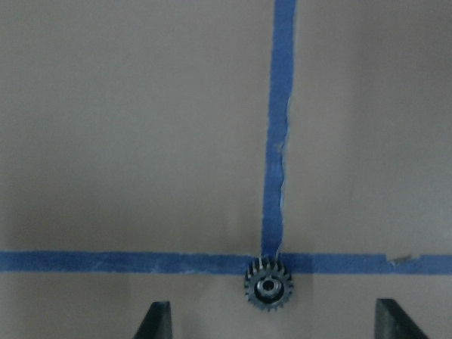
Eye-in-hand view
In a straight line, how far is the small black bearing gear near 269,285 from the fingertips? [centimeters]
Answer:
1.1 centimeters
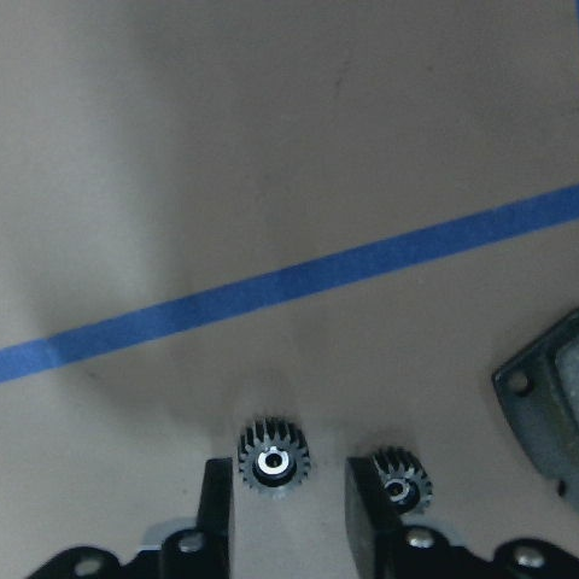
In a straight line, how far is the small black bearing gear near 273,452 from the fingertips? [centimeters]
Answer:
1.3 centimeters
